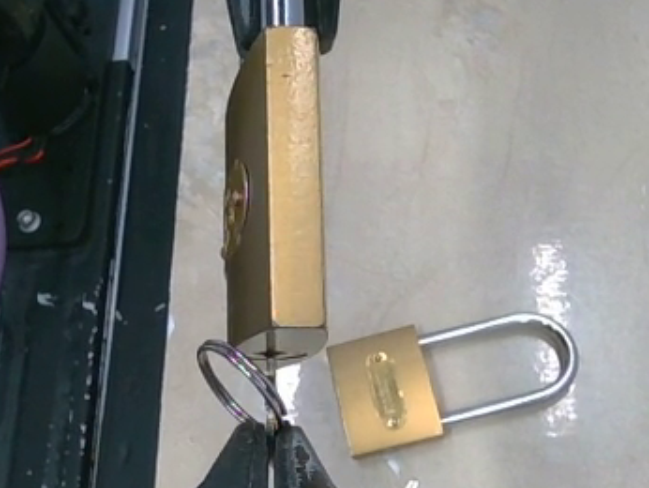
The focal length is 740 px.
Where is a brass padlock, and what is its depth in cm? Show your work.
Location: (379, 372)
Edge pixels: (340, 401), (575, 345)
Apparent span = sqrt((575 - 340)^2 + (401 - 345)^2) = 242 px
Actual span: about 11.4 cm
Depth = focal length * actual span / apparent span = 740 * 11.4 / 242 = 34.9 cm
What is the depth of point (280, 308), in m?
0.114
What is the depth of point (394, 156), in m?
0.407
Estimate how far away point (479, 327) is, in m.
0.361
